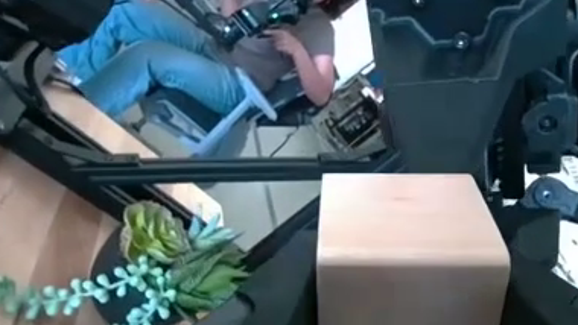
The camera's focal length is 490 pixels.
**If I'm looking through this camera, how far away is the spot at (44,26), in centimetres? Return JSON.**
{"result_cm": 44.1}

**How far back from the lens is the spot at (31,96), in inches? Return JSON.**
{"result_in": 19.0}

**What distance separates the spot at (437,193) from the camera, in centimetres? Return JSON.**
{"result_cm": 10.3}

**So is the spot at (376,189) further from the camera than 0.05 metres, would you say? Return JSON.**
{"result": true}

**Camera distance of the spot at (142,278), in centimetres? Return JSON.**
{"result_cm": 39.1}

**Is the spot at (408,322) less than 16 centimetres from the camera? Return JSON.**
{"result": true}

